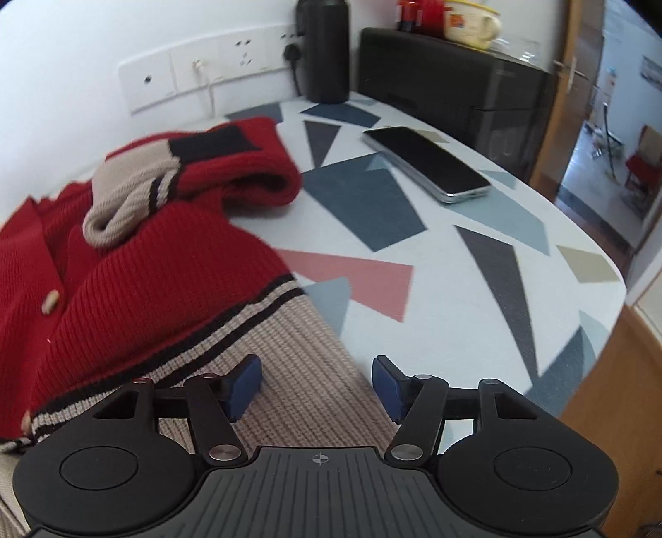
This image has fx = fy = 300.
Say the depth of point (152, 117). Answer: 37.9 cm
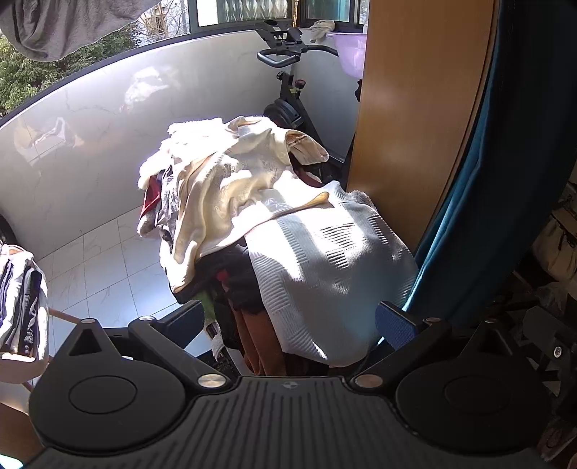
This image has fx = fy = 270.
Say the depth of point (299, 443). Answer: 4.1 cm
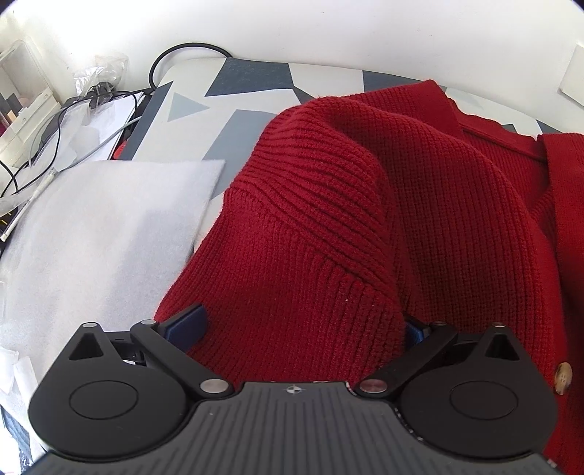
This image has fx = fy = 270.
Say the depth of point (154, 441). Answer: 3.8 cm
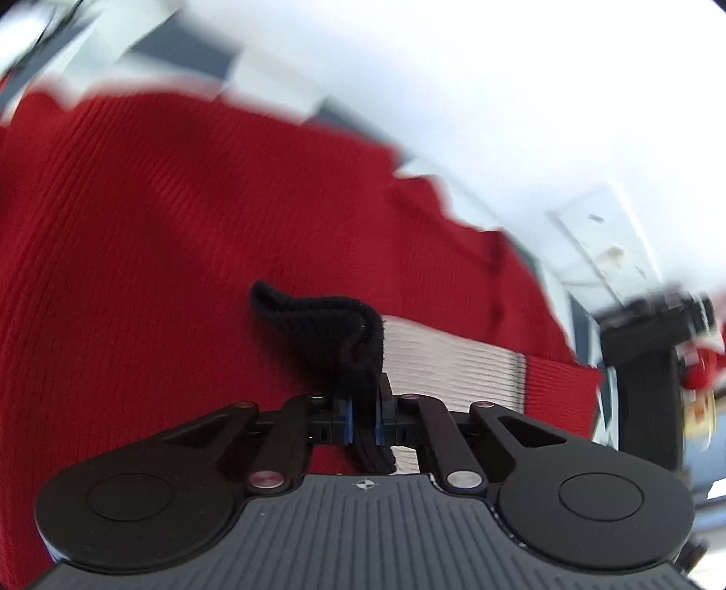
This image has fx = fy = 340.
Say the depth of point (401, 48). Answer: 22.0 cm
